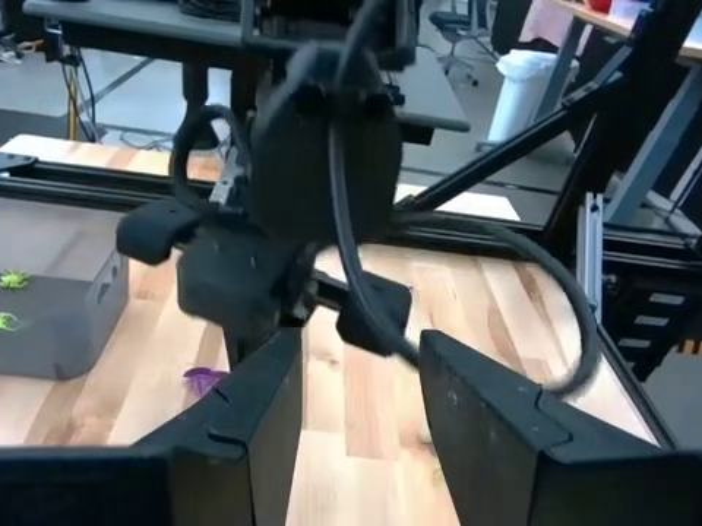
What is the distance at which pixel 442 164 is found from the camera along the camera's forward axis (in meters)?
2.889

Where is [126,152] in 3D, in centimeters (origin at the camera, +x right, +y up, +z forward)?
(-32.9, 16.2, 67.3)

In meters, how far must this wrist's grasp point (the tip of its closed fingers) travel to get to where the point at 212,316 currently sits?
0.132

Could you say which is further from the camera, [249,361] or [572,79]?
[572,79]

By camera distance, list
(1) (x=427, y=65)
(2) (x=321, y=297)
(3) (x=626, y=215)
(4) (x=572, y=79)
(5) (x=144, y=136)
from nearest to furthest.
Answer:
(2) (x=321, y=297) → (1) (x=427, y=65) → (3) (x=626, y=215) → (5) (x=144, y=136) → (4) (x=572, y=79)

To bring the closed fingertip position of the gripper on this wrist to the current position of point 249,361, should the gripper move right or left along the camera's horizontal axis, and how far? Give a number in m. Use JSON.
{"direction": "left", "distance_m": 0.021}

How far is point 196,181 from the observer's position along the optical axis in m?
0.620

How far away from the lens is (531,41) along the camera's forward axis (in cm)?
394.1

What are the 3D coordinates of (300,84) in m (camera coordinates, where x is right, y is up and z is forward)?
(-0.018, 0.063, 0.165)

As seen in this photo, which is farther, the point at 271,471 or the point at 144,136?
the point at 144,136

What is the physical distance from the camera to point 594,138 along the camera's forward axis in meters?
0.536

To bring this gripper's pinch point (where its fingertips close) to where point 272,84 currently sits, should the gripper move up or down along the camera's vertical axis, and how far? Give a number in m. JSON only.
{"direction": "up", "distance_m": 0.100}

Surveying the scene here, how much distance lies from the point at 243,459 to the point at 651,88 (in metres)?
0.580

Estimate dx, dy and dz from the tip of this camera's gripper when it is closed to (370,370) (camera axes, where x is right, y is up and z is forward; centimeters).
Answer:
(1.4, -7.7, 31.9)

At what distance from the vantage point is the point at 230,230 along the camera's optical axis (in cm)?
23.6

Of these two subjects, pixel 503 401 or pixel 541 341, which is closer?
pixel 503 401

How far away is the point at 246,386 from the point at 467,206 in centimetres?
66.3

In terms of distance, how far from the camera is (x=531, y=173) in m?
3.054

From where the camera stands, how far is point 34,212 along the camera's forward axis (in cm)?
41.4

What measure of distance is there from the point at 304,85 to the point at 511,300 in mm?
448

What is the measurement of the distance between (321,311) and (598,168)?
1.167 feet

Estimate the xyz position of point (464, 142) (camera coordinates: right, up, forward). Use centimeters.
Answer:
(74.7, 80.2, 321.2)

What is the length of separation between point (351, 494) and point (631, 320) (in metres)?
0.521

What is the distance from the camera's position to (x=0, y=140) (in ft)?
7.791

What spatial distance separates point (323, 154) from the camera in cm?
17.6

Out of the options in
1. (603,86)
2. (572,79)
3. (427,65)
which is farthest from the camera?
(572,79)

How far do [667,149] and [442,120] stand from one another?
5.629 ft
